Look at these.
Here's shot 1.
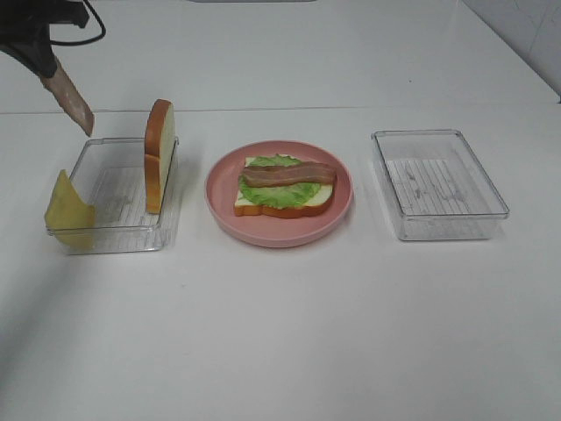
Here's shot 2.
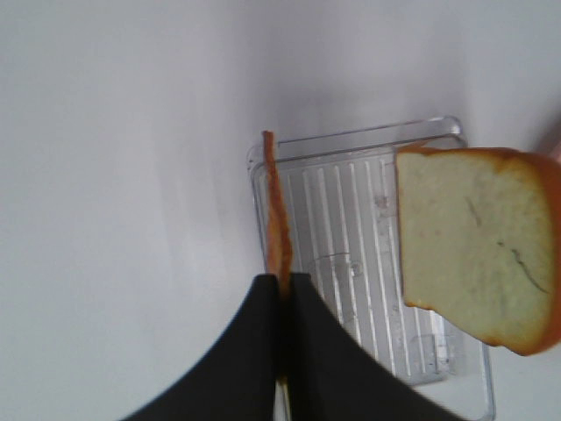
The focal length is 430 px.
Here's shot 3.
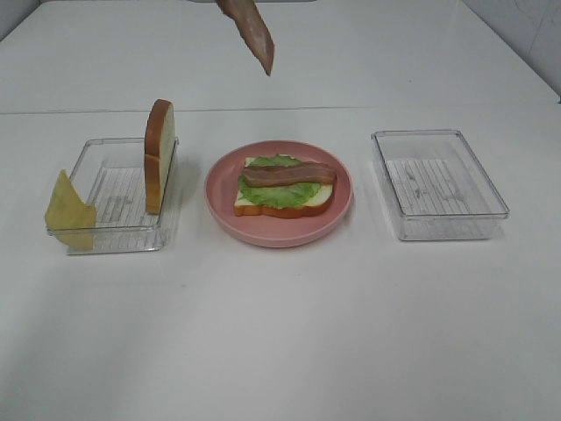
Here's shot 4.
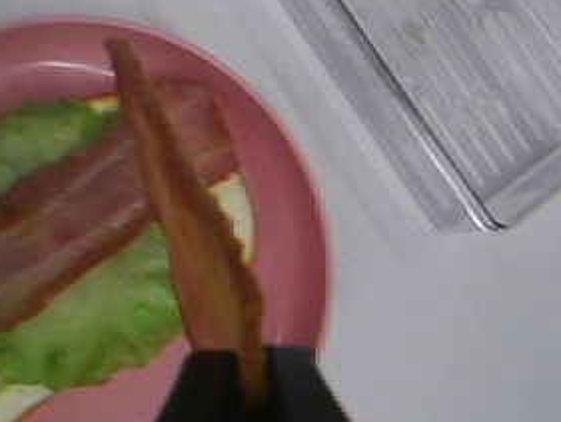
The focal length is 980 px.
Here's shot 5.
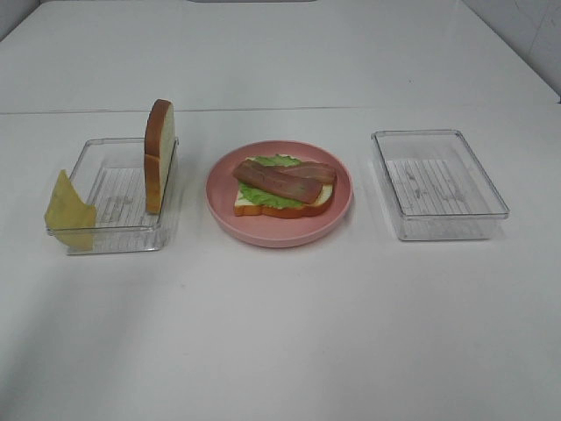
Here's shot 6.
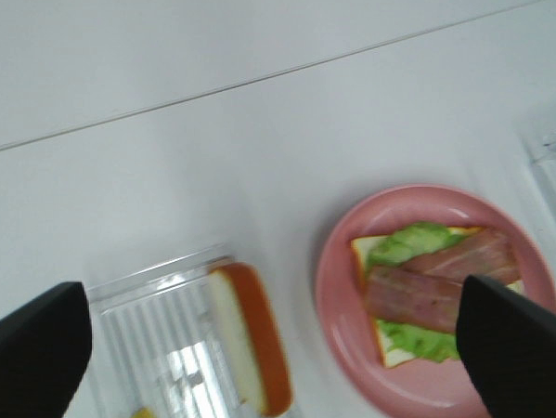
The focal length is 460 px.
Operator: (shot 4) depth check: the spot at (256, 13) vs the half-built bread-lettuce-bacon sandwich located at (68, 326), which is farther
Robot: The spot at (256, 13) is deeper.
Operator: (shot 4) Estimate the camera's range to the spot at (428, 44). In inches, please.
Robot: It's 19.3 inches away.
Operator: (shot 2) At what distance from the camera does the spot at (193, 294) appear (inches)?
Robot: Approximately 12.2 inches.
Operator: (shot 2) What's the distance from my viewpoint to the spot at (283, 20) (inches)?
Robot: That's 11.9 inches.
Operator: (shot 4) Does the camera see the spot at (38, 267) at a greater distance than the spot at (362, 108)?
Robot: Nope.
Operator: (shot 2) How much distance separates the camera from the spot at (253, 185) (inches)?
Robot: I'd say 12.1 inches.
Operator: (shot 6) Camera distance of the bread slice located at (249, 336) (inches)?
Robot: Around 10.7 inches.
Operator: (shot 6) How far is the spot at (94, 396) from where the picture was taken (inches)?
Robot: Around 15.1 inches.
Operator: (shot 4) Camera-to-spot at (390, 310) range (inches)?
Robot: Estimated at 18.0 inches.
